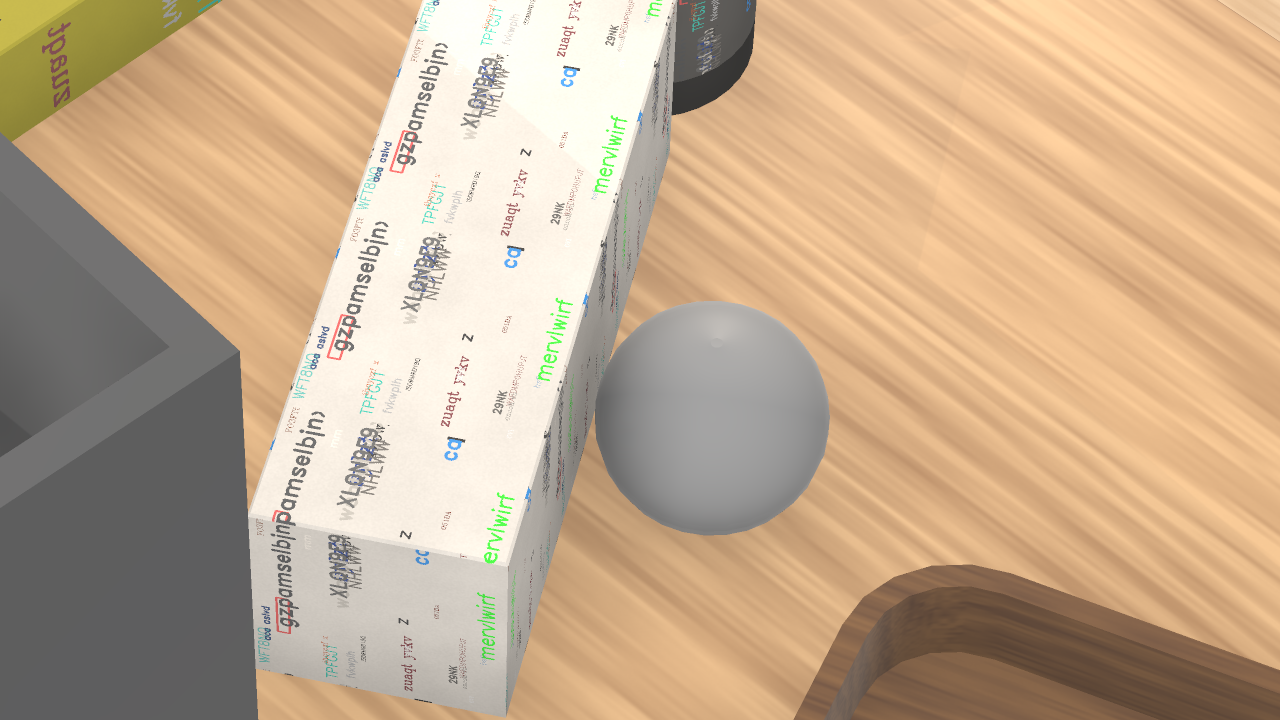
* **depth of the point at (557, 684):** 1.43 m
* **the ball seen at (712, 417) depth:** 1.41 m
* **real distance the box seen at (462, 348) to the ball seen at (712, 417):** 0.07 m
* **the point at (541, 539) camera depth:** 1.42 m
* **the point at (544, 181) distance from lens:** 1.45 m
